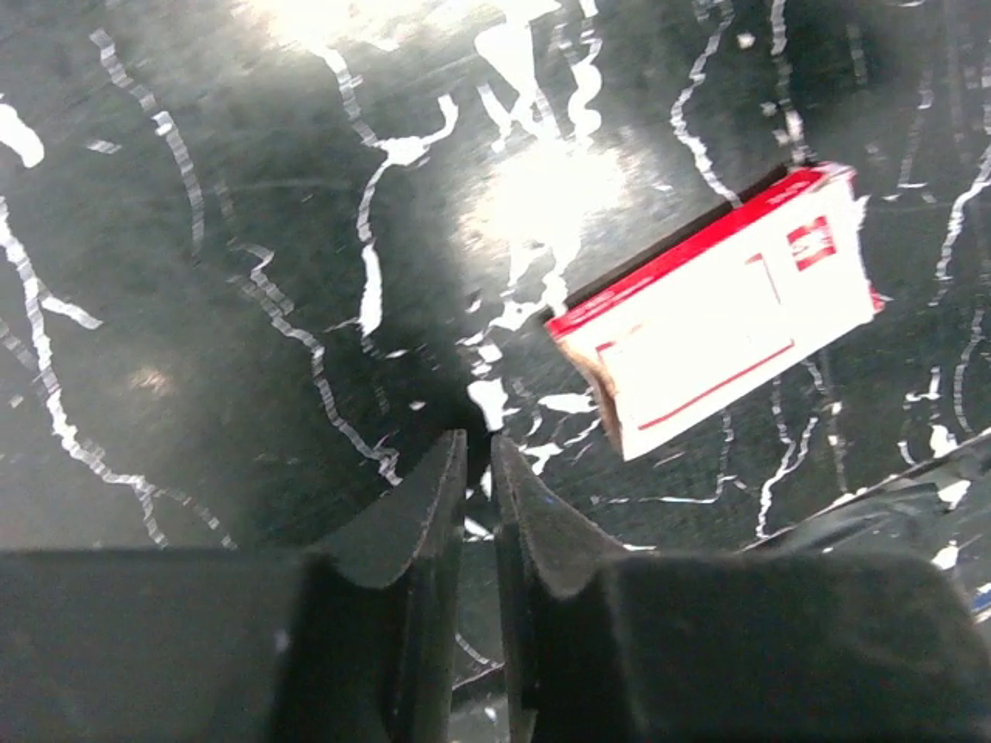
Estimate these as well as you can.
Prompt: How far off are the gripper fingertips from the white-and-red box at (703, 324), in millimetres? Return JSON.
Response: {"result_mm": 61}

